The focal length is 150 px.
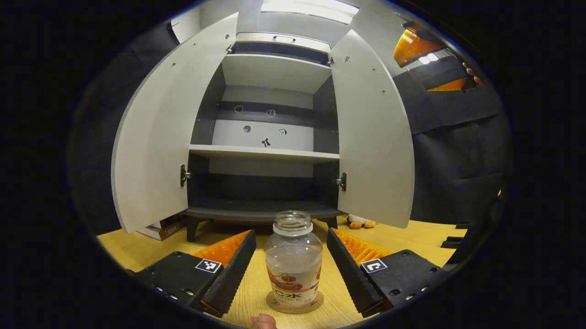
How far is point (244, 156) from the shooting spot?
1.457 ft

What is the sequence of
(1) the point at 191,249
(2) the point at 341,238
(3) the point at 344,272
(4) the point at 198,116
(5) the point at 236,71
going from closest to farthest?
(3) the point at 344,272
(2) the point at 341,238
(1) the point at 191,249
(4) the point at 198,116
(5) the point at 236,71

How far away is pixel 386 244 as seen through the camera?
317 millimetres

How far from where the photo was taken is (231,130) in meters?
0.582

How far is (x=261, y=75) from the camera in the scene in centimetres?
51.0

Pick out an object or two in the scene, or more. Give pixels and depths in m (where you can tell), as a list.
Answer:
- cabinet shelves [265,152]: 0.363 m
- clear bottle [293,260]
- plush toy [359,222]: 0.459 m
- round cork coaster [295,310]

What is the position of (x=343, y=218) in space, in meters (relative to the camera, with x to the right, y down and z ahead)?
(0.221, 0.254, 0.568)

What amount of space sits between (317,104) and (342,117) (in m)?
0.251

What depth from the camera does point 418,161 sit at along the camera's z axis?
752 mm

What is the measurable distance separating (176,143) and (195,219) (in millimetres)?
231

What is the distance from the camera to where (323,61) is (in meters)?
0.545

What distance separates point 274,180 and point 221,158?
0.777 ft

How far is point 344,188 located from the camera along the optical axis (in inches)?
15.27

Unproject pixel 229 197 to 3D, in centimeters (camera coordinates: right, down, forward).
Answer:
(-26.2, 14.5, 55.5)

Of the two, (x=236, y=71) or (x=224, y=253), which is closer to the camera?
(x=224, y=253)

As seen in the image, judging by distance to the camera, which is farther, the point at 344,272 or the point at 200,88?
the point at 200,88

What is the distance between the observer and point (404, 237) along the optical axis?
0.333 m

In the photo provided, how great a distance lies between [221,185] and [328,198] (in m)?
0.417
